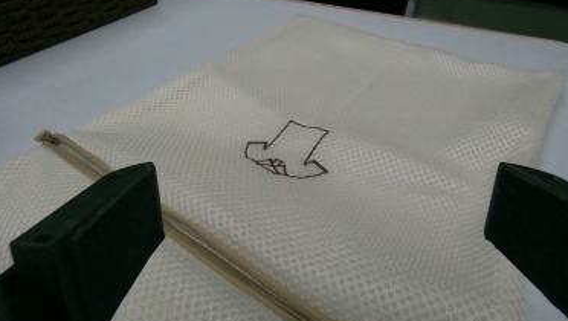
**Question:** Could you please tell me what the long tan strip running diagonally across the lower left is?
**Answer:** It is a zip.

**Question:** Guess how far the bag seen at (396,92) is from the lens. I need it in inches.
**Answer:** Roughly 11.5 inches from the viewpoint.

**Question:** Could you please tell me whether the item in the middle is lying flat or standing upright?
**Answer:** Lying flat

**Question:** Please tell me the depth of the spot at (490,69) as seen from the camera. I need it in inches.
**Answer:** I'd say 12.1 inches.

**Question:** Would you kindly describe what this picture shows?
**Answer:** A cream mesh laundry bag with a zip and a brown stitched outline of a garment lies on a pale surface, with two dark gripper fingers at the sides of the view.

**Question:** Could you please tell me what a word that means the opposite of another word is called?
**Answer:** It is called an antonym.

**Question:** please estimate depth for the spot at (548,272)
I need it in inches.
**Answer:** 2.8 inches from the camera.

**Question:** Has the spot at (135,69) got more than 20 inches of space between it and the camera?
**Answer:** No

